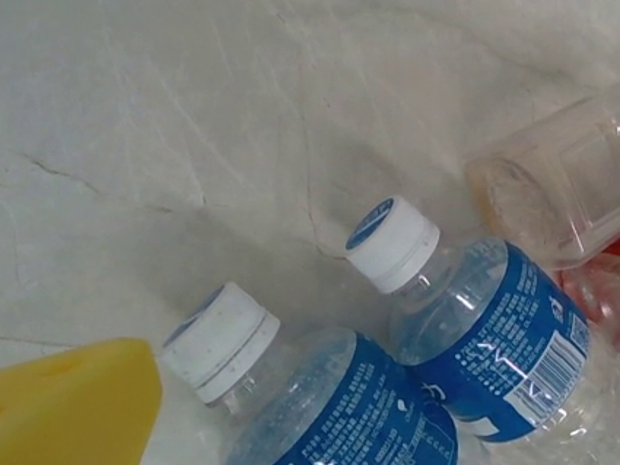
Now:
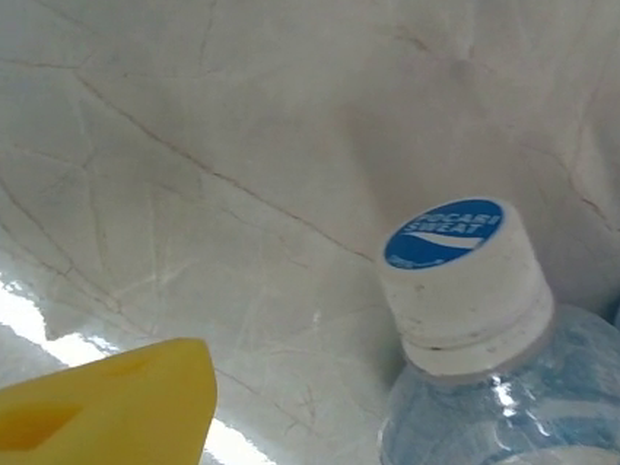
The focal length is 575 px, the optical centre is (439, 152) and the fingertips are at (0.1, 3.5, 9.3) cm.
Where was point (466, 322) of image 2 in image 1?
[209, 360]
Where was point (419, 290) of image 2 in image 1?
[175, 353]
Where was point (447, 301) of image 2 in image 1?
[192, 352]
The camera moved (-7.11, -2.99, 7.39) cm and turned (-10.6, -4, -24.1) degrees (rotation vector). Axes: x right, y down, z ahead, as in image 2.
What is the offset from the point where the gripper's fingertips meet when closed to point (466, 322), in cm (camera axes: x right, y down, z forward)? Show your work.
Match in image 1: (209, 360)
Lens distortion: small
Without the rotation = (209, 360) rotated by (10.6, 4, 24.1) degrees = (221, 150)
Disparity in x = 221 - 466 = -245 px
Pixels from centre = 221 - 439 = -218 px
Depth = (focal length * move right - pixels from centre * move ahead) / disparity = (575 * (-7.11) - (-218) * 7.39) / (-245) = (-4088.25 - (-1611.02)) / (-245) = -2477.23 / (-245) = 10.1 cm
Right of the camera = (x - centre x) * depth / focal length = (466 - 439) * 10.1 / 575 = 0.5 cm
Down from the camera = (y - centre y) * depth / focal length = (322 - 152) * 10.1 / 575 = 3.0 cm
Offset = (right, down, depth) - fingertips = (0.5, 3.0, 10.1) - (0.1, 3.5, 9.3) = (0.4, -0.5, 0.8) cm
Between the fingers? maybe
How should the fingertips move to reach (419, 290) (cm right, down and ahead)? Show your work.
Match in image 1: (175, 353)
Lens distortion: small
Without the rotation = (175, 353) rotated by (10.6, 4, 24.1) degrees = (194, 130)
Disparity in x = 194 - 419 = -225 px
Pixels from centre = 194 - 439 = -245 px
Depth = (focal length * move right - pixels from centre * move ahead) / disparity = (575 * (-7.11) - (-245) * 7.39) / (-225) = (-4088.25 - (-1810.55)) / (-225) = -2277.7 / (-225) = 10.1 cm
Right of the camera = (x - centre x) * depth / focal length = (419 - 439) * 10.1 / 575 = -0.4 cm
Down from the camera = (y - centre y) * depth / focal length = (290 - 152) * 10.1 / 575 = 2.4 cm
Offset = (right, down, depth) - fingertips = (-0.4, 2.4, 10.1) - (0.1, 3.5, 9.3) = (-0.5, -1.1, 0.8) cm
Between the fingers? maybe
